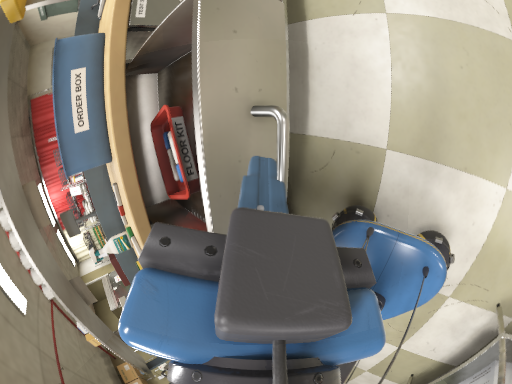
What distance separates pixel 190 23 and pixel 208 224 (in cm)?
26.5

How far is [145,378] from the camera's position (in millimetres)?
2303

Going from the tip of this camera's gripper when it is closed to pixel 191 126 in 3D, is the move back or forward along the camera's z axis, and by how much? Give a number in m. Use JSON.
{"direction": "forward", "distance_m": 0.219}

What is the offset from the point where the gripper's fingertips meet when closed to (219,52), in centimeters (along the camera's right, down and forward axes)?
(-3.5, -10.3, -2.2)

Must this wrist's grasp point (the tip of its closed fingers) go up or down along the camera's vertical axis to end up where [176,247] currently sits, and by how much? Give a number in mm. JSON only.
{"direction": "down", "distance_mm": 37}

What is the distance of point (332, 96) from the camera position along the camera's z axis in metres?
0.803

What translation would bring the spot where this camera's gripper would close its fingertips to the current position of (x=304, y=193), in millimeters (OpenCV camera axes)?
(277, 25, 949)

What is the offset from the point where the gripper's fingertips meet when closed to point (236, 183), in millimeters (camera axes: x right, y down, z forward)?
(-24, 8, 39)

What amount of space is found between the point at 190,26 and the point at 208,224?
10.60 inches

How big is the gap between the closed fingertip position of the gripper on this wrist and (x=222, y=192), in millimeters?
49

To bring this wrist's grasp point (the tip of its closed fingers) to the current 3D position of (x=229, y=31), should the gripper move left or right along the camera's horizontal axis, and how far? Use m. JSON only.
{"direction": "left", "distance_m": 0.028}

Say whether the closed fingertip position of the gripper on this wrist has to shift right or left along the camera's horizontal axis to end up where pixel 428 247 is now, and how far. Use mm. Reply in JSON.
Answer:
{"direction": "right", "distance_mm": 596}

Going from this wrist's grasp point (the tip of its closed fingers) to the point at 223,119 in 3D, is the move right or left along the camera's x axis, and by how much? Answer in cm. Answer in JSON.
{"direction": "left", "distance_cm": 3.3}

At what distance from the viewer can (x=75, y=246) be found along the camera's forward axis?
13.114 feet

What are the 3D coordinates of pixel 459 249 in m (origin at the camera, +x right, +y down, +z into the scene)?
(0.958, 0.271, 0.526)

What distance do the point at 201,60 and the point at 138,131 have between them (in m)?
0.436

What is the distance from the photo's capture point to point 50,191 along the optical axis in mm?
3209

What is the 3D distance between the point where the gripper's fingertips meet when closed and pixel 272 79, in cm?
11.3

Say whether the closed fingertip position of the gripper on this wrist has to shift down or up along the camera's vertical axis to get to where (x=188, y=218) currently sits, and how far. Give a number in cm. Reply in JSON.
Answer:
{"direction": "down", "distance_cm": 8.5}

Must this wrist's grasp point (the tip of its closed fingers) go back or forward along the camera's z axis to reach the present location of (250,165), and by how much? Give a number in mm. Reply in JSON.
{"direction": "back", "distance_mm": 20}
